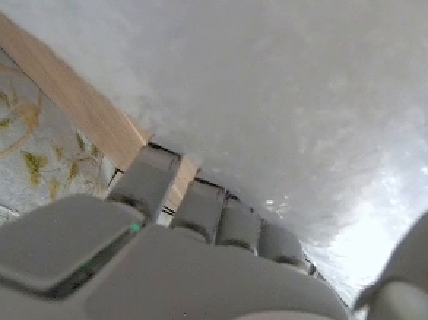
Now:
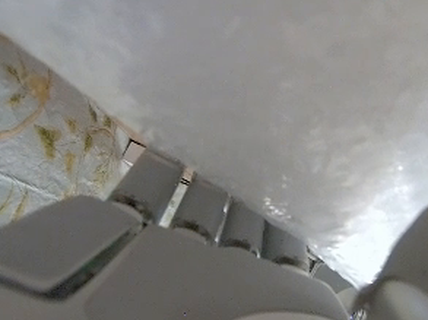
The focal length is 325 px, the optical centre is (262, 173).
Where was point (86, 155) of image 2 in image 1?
[71, 183]
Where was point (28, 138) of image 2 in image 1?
[14, 162]
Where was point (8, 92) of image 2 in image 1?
out of view
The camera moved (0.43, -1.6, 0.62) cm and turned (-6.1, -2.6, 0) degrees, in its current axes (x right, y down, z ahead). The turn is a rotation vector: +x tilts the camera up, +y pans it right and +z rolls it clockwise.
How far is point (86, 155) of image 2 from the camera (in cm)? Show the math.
Match in image 1: (71, 183)
Lens distortion: small
With the camera's turn undone = (71, 183) rotated by (6.1, 2.6, 0) degrees = (90, 149)
Parallax in y = 149 - 155 = -6 px, too small to triangulate
Depth by eye ≈ 55.6 cm
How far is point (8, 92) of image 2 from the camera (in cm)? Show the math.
Match in image 1: out of view, so can't triangulate
Depth by eye ≈ 40.0 cm
